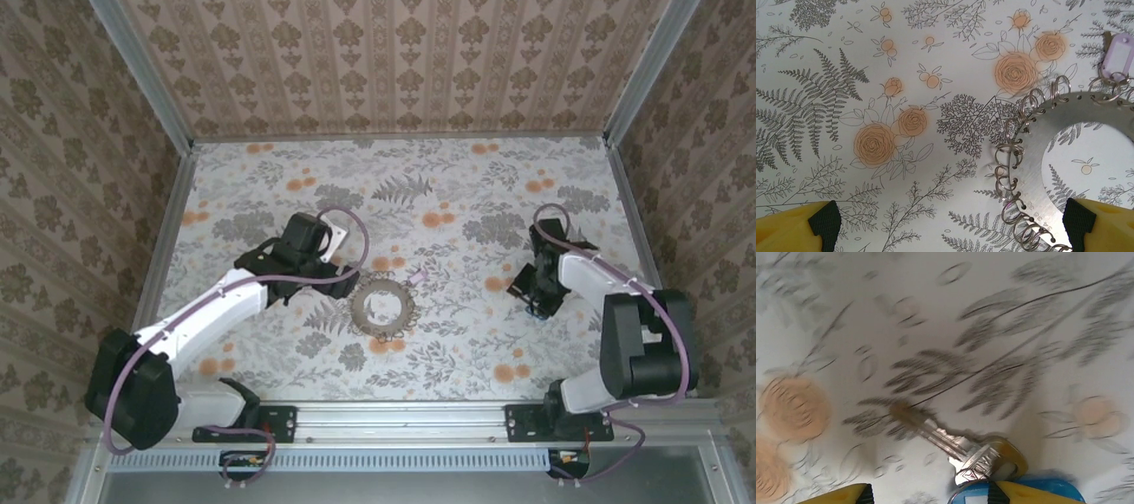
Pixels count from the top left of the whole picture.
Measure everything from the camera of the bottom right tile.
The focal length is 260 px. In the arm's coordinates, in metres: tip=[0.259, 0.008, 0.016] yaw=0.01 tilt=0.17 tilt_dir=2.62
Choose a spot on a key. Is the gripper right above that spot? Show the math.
Key: pixel (936, 433)
Spot straight below the gripper: (933, 481)
Gap right in the image ~ 0.001 m
Gap up in the image ~ 0.022 m
Image right, in the arm's axes = (cos(yaw), sin(yaw)) = (cos(0.01), sin(0.01)) = (1.000, 0.010)
Image up, in the arm's axes = (-sin(yaw), cos(yaw)) = (-0.010, 1.000)
Move = gap right * image right + gap up * image up = 0.001 * (1.000, 0.010) + 0.022 * (-0.010, 1.000) = (0.001, 0.022) m
Target = tip + move = (0.259, 0.008) + (0.001, 0.022) = (0.260, 0.030) m
Distance to move = sqrt(0.001**2 + 0.022**2) = 0.022 m
Lined up (within 0.02 m)? 0.022 >= 0.02, so no
